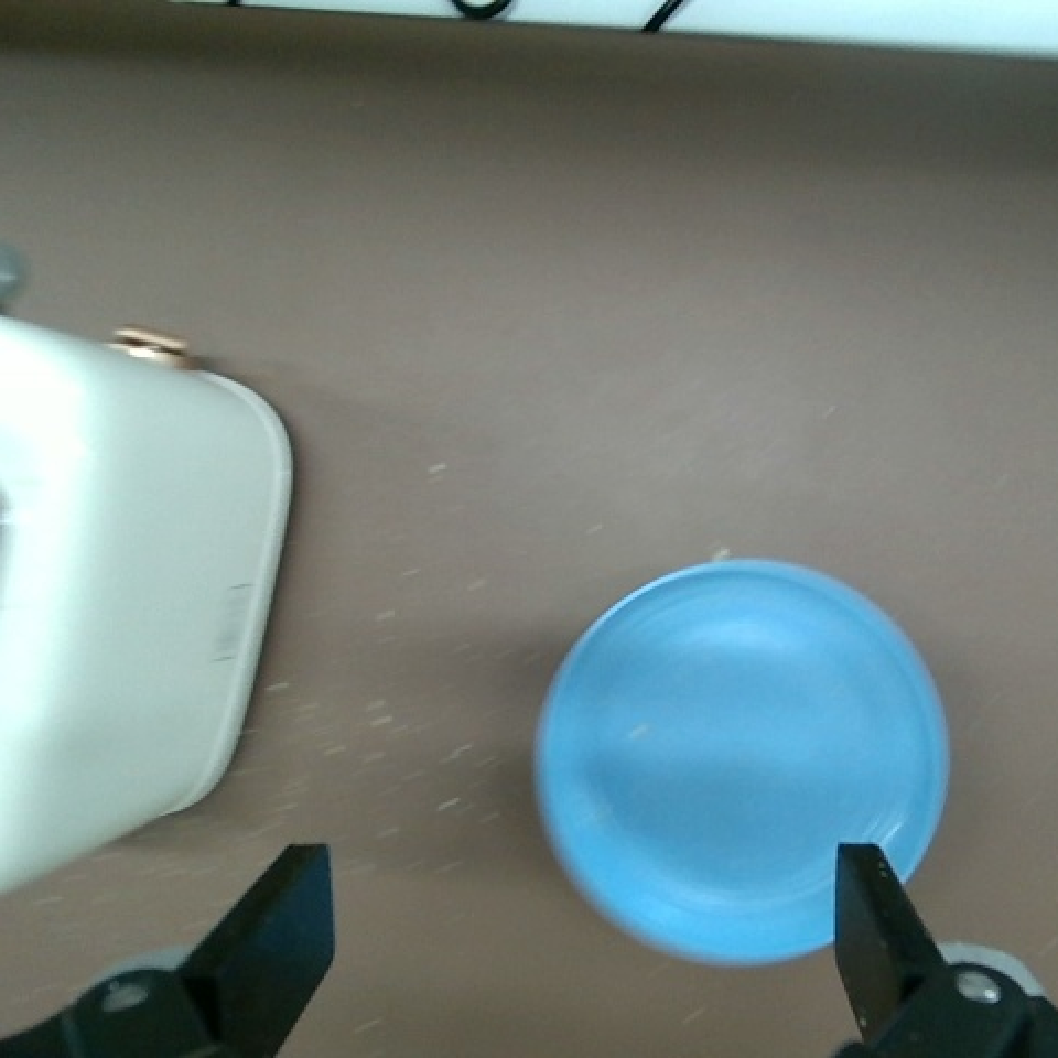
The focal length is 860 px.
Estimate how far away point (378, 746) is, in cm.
45.5
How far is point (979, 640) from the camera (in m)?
0.440
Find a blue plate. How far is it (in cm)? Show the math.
Pixel: (743, 721)
Edges: (582, 889), (896, 629)
Apparent span = √((896 - 582)² + (889 - 629)²) = 408 px
Physical span ≈ 20.3 cm
Distance from the camera = focal length × physical span / apparent span = 860 × 20.3 / 408 = 42.8 cm
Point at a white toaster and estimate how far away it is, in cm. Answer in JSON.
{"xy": [111, 486], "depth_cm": 31.0}
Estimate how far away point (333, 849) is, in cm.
45.7
